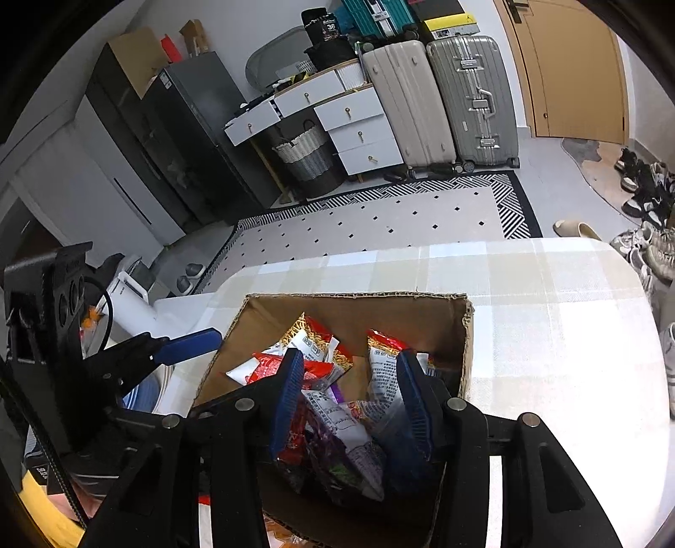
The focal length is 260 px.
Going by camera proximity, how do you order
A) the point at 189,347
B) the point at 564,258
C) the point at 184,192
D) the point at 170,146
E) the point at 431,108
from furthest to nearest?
the point at 184,192
the point at 170,146
the point at 431,108
the point at 564,258
the point at 189,347

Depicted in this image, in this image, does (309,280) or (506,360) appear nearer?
(506,360)

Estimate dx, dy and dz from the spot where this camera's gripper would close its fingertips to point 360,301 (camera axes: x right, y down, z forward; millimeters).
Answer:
(8, -28, 69)

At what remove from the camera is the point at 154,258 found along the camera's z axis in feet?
9.94

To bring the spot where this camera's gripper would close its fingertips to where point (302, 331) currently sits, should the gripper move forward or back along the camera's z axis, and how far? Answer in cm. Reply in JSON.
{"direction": "forward", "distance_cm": 8.8}

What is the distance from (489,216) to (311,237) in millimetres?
997

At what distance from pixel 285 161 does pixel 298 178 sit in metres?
0.18

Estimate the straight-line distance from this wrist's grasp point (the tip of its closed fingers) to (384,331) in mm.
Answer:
90

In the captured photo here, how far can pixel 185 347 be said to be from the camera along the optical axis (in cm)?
18.5

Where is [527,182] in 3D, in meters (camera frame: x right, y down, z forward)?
(0.974, -0.588, 1.068)

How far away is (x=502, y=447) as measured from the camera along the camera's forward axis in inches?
2.42

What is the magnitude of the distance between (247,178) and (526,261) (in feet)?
7.08

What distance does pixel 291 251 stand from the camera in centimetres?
154.0

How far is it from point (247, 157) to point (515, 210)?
2000mm

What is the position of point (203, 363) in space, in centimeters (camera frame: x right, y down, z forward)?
(-25.4, 12.7, 39.1)

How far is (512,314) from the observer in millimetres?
236

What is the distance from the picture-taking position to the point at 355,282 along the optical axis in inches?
14.51

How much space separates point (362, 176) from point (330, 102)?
636 mm

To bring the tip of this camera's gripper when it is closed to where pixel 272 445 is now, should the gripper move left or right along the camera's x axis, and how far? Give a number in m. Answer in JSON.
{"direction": "left", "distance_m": 0.024}

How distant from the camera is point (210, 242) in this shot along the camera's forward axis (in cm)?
235.5

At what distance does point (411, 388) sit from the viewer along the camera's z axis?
0.09 metres

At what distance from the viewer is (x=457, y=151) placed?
1289mm

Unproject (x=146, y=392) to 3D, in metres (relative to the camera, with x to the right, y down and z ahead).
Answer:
(-0.496, 0.250, 0.454)

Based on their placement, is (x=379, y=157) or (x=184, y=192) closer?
(x=379, y=157)

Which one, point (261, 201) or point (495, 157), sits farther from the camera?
point (261, 201)

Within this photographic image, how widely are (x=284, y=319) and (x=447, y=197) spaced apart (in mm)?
1251

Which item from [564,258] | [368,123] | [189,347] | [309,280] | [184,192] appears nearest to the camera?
[189,347]
